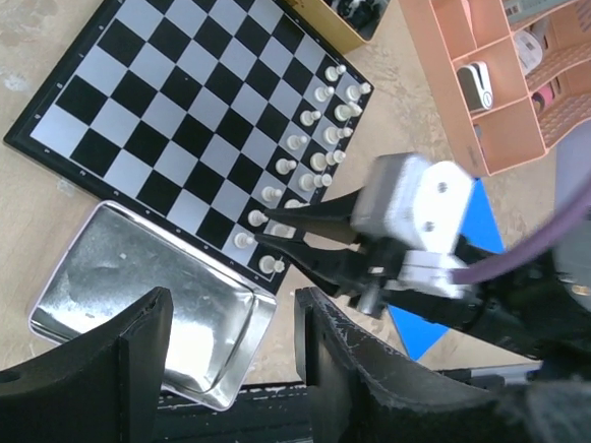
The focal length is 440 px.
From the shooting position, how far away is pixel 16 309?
334 millimetres

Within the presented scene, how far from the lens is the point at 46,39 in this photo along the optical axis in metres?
0.348

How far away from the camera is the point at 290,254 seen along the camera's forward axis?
316 mm

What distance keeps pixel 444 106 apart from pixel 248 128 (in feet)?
1.016

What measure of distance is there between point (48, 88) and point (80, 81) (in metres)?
0.026

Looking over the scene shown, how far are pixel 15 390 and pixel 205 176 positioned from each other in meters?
0.361

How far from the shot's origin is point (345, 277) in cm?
25.7

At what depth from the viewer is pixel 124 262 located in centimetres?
37.9

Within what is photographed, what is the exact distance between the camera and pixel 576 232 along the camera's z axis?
211 mm

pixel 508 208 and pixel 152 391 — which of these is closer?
pixel 152 391

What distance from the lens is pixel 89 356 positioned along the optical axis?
0.081 metres

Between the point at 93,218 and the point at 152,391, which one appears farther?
the point at 93,218

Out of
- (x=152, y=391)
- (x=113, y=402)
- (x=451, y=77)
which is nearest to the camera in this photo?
(x=113, y=402)

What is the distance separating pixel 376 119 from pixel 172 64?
0.887 ft

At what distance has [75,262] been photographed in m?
0.357

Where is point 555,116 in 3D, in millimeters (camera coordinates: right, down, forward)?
(406, -165, 713)

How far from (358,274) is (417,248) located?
5.8 centimetres

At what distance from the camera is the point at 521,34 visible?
700 millimetres

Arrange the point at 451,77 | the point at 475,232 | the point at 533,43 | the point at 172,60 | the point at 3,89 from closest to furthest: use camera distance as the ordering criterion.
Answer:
the point at 3,89 → the point at 172,60 → the point at 451,77 → the point at 475,232 → the point at 533,43

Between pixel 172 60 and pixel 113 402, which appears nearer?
pixel 113 402

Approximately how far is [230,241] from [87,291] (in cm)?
13.6

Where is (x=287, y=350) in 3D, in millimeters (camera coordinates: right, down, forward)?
(-10, 141, 480)

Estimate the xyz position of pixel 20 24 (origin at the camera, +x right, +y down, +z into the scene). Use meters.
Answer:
(-0.225, -0.161, 0.338)
